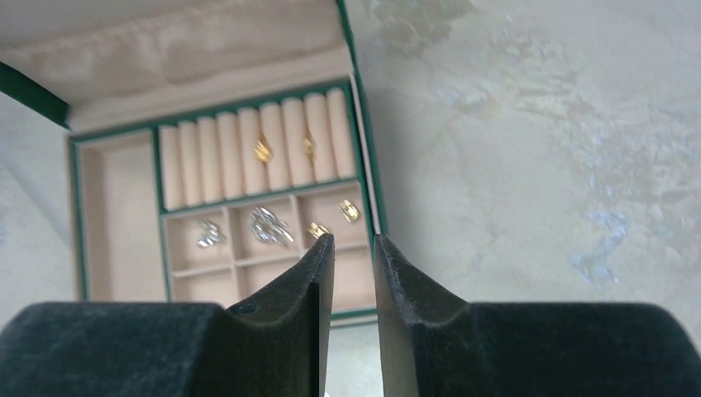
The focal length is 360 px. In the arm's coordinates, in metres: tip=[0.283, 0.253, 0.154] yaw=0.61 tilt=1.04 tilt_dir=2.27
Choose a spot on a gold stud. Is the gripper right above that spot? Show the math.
Gold stud: pixel (349, 210)
Going straight down, the gripper lands at: (380, 247)
Error right in the picture ≈ -0.018 m
Error up in the picture ≈ 0.025 m
Picture right, in the arm's axes = (cos(yaw), sin(yaw)) = (cos(0.61), sin(0.61)) = (0.820, 0.573)
Picture up, in the arm's axes = (-sin(yaw), cos(yaw)) = (-0.573, 0.820)
Move = error right * picture right + error up * picture up = -0.018 * (0.820, 0.573) + 0.025 * (-0.573, 0.820) = (-0.029, 0.010) m
Target = tip + move = (0.283, 0.253) + (-0.029, 0.010) = (0.254, 0.263) m
Length of the move = sqrt((-0.029)^2 + 0.010^2) = 0.031 m
Lined up (within 0.02 m)? 0.031 >= 0.02, so no
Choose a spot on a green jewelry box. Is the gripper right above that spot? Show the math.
Green jewelry box: pixel (174, 90)
Going straight down, the gripper lands at: (380, 247)
Error right in the picture ≈ -0.145 m
Error up in the picture ≈ 0.112 m
Picture right, in the arm's axes = (cos(yaw), sin(yaw)) = (cos(0.61), sin(0.61)) = (0.820, 0.573)
Picture up, in the arm's axes = (-sin(yaw), cos(yaw)) = (-0.573, 0.820)
Move = error right * picture right + error up * picture up = -0.145 * (0.820, 0.573) + 0.112 * (-0.573, 0.820) = (-0.183, 0.009) m
Target = tip + move = (0.283, 0.253) + (-0.183, 0.009) = (0.100, 0.262) m
Length of the move = sqrt((-0.183)^2 + 0.009^2) = 0.183 m
Lined up (within 0.02 m)? 0.183 >= 0.02, so no
